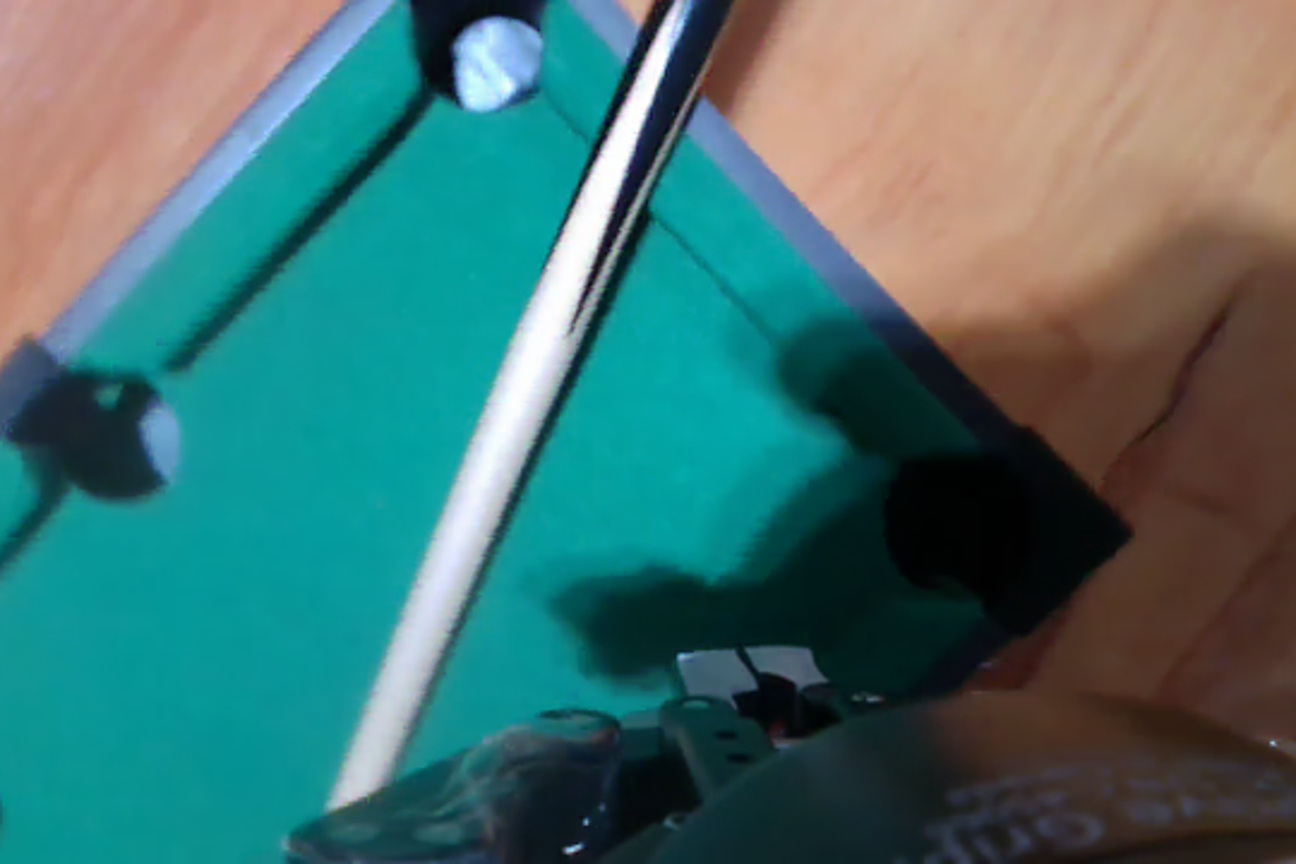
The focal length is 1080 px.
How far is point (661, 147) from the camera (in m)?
0.262
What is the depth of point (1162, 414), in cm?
34.2
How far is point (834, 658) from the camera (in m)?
0.287
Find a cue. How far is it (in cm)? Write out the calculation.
Location: (500, 478)
Endpoints: (492, 386), (551, 411)
Span in pixels = √((551 − 492)² + (411 − 386)²) = 64 px
Actual span ≈ 1.7 cm
Depth = focal length × actual span ÷ span in pixels = 1080 × 1.7 ÷ 64 = 28.7 cm
